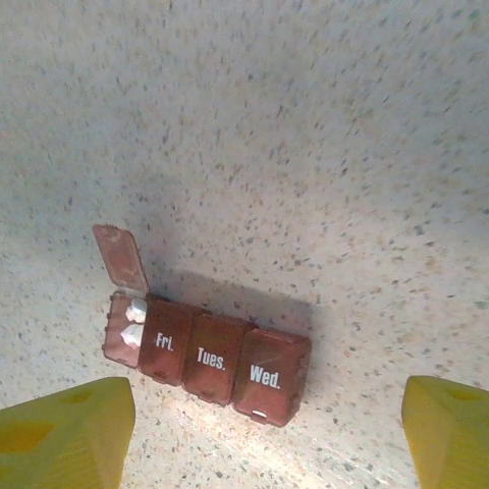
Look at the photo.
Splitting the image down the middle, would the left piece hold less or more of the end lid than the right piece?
More

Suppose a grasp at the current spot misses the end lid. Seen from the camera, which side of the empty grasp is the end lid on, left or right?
Left

